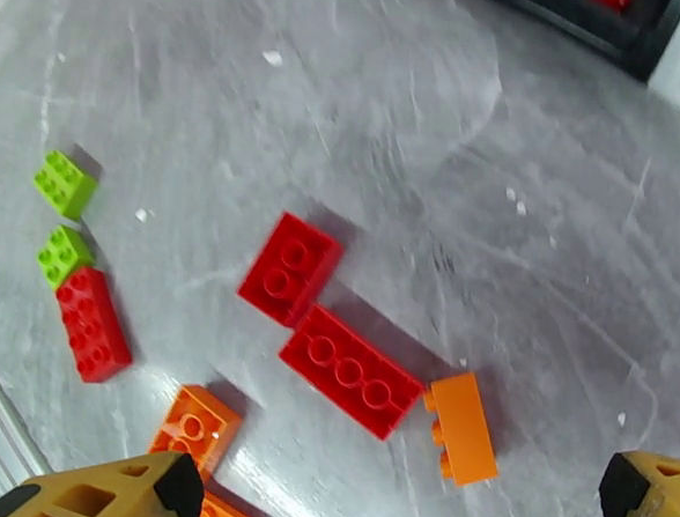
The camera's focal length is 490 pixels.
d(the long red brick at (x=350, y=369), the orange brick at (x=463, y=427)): 5.7 cm.
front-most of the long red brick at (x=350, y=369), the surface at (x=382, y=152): The long red brick at (x=350, y=369).
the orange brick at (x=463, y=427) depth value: 19.2 cm.
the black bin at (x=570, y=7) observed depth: 20.9 cm.
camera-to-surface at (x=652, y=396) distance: 20.0 cm.
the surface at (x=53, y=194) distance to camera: 28.2 cm.
